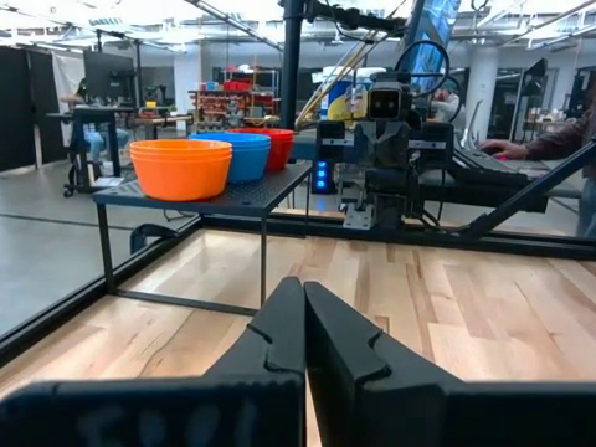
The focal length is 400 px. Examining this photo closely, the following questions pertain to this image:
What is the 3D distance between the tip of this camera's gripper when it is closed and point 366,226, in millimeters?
721

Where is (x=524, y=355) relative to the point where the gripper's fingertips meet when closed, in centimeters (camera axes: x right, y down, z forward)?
(25.5, 13.1, 36.1)

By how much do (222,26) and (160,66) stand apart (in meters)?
0.762

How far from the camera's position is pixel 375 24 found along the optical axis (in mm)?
1080

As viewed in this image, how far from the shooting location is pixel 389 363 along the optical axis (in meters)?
0.064

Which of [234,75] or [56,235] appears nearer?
[56,235]

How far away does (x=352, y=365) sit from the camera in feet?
0.212

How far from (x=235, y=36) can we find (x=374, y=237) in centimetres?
384.6

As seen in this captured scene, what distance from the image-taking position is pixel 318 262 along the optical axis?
2.221ft

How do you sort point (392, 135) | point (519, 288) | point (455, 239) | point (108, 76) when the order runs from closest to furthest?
point (519, 288) → point (392, 135) → point (455, 239) → point (108, 76)

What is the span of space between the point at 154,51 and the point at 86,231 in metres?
2.273

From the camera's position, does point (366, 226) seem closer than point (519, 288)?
No

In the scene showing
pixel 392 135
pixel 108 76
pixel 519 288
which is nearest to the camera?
pixel 519 288

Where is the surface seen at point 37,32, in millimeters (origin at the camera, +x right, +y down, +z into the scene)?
(-2677, -1965, 3942)

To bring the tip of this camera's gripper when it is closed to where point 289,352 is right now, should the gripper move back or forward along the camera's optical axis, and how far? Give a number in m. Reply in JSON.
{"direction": "back", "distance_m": 0.043}

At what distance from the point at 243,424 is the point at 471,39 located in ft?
13.864

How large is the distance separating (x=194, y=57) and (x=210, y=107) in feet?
2.272

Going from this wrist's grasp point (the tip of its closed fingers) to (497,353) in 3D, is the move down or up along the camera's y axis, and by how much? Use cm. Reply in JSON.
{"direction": "down", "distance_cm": 12.8}

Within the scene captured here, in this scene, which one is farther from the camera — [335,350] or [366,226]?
[366,226]

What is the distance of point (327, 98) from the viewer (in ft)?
4.228

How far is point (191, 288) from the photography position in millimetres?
539

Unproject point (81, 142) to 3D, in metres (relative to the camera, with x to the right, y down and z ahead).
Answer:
(-1.894, -0.711, 3.382)

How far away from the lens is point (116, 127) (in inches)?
136.79

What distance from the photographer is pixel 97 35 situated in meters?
3.941

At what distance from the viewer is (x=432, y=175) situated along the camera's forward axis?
93.0 centimetres

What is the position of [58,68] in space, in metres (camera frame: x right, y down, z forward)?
(-2.376, -1.539, 3.826)

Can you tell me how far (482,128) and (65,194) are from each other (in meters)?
3.776
